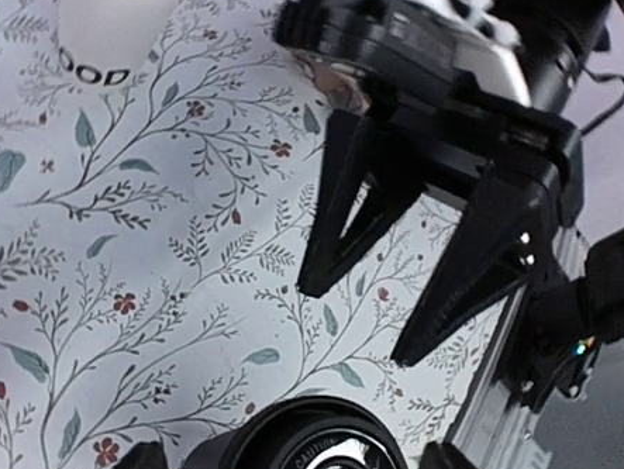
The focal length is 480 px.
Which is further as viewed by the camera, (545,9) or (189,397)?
(189,397)

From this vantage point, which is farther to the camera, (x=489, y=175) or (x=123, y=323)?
(x=123, y=323)

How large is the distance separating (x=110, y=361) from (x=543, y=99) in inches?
10.00

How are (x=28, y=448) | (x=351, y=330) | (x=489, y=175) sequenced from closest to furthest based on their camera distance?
(x=489, y=175)
(x=28, y=448)
(x=351, y=330)

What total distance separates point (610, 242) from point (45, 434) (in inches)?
18.30

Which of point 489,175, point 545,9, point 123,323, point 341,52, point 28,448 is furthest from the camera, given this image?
point 123,323

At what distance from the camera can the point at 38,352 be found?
0.752 feet

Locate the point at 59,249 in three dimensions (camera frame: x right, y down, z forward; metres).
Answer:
(-0.150, 0.010, 0.259)

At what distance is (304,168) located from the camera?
1.267 ft

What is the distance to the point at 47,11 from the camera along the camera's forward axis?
12.37 inches

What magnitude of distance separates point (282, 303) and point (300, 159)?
125 mm

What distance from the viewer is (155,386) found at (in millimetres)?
258

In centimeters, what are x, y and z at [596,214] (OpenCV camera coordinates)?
(40.0, -2.6, 59.6)

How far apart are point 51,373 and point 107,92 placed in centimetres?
20.1

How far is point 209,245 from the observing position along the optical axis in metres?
0.31

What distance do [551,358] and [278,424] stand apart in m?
0.36

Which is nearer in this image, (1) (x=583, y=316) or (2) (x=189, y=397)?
(2) (x=189, y=397)

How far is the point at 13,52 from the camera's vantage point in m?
0.29

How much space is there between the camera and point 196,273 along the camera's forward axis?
11.85 inches

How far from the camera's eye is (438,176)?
206 mm

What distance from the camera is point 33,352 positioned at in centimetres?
22.8

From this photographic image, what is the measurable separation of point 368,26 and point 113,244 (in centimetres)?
22.5

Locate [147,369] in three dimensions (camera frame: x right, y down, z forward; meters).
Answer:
(-0.095, 0.079, 0.260)
